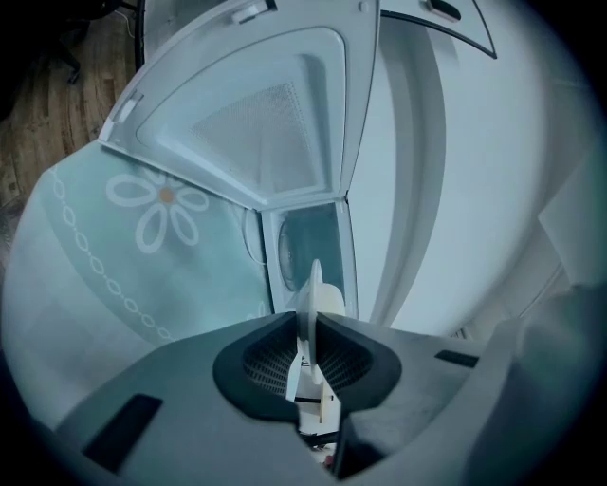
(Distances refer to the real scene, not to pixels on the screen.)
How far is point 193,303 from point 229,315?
93 mm

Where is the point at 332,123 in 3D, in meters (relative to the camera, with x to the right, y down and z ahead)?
(0.029, -0.119, 0.117)

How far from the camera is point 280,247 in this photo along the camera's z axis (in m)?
0.415

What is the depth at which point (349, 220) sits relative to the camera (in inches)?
13.67

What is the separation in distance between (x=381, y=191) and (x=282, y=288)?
64.5 centimetres

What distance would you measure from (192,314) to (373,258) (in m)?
0.950

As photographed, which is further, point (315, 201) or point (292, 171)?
point (315, 201)

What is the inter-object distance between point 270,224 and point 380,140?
0.602 meters

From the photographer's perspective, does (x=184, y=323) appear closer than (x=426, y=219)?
Yes

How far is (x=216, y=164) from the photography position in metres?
0.173

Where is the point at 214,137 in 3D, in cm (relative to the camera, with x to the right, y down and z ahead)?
(-9.7, -11.7, 12.2)

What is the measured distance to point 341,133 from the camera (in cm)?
12.9

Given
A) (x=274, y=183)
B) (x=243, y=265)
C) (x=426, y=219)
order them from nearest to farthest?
(x=274, y=183) → (x=243, y=265) → (x=426, y=219)

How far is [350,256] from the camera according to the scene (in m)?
0.351

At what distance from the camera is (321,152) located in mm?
170

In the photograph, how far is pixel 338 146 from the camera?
0.502ft

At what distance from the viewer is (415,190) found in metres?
0.614

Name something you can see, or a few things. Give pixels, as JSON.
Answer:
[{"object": "dish", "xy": [313, 289]}]
